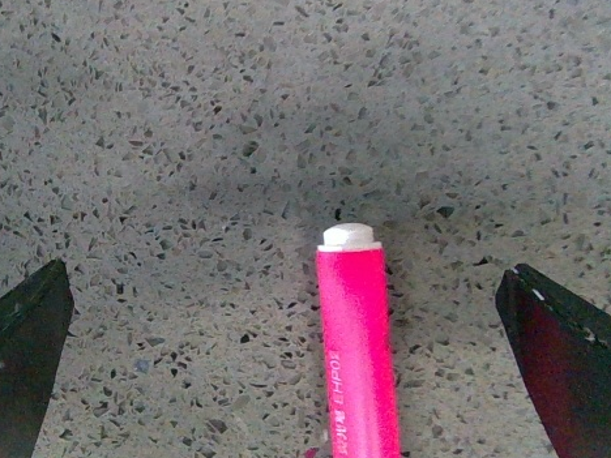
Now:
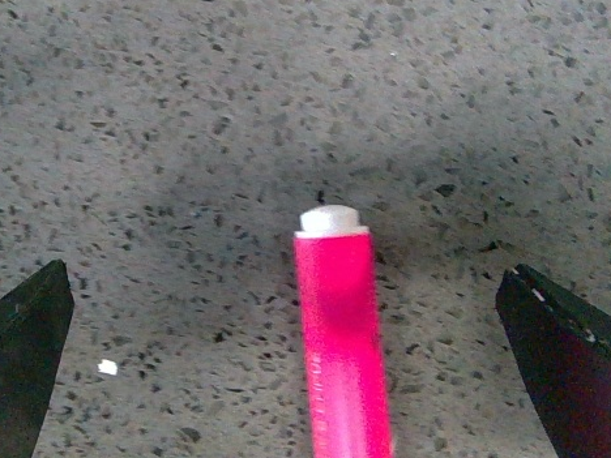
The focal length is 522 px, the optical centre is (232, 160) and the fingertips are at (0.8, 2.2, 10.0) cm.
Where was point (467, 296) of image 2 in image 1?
[462, 304]
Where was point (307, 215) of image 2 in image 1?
[329, 231]
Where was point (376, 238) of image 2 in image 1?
[386, 252]
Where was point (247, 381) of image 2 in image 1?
[269, 377]
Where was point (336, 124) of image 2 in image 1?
[352, 151]
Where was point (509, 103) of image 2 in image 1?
[500, 139]
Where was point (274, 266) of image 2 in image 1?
[296, 276]
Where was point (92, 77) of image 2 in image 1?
[131, 99]
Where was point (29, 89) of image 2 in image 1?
[70, 108]
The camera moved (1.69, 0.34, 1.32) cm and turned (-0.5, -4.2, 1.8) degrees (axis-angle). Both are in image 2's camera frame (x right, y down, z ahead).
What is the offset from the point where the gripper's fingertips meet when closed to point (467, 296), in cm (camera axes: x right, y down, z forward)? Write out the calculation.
Same point in image 1: (462, 304)
Lens distortion: small
With the camera's turn undone = (462, 304) rotated by (0.5, 4.2, -1.8) degrees = (513, 296)
Shift in x = 513 - 467 = 46 px
Pixels from centre = 513 - 232 = 281 px
Depth = (focal length * move right - pixels from centre * move ahead) / shift = (522 * 1.69 - 281 * 1.32) / 46 = (882.18 - 370.92) / 46 = 511.26 / 46 = 11.1 cm
Right of the camera = (x - centre x) * depth / focal length = (467 - 232) * 11.1 / 522 = 5.0 cm
Down from the camera = (y - centre y) * depth / focal length = (296 - 160) * 11.1 / 522 = 2.9 cm
From the fingertips = (right, down, depth) - fingertips = (5.0, 2.9, 11.1) - (0.8, 2.2, 10.0) = (4.2, 0.7, 1.1) cm
Between the fingers? maybe
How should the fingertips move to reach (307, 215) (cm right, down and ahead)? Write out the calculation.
Same point in image 1: (329, 231)
Lens distortion: small
With the camera's turn undone = (329, 231) rotated by (0.5, 4.2, -1.8) degrees = (371, 224)
Shift in x = 371 - 307 = 64 px
Pixels from centre = 371 - 232 = 139 px
Depth = (focal length * move right - pixels from centre * move ahead) / shift = (522 * 1.69 - 139 * 1.32) / 64 = (882.18 - 183.48) / 64 = 698.7 / 64 = 10.9 cm
Right of the camera = (x - centre x) * depth / focal length = (307 - 232) * 10.9 / 522 = 1.6 cm
Down from the camera = (y - centre y) * depth / focal length = (215 - 160) * 10.9 / 522 = 1.1 cm
From the fingertips = (right, down, depth) - fingertips = (1.6, 1.1, 10.9) - (0.8, 2.2, 10.0) = (0.8, -1.1, 0.9) cm
Between the fingers? maybe
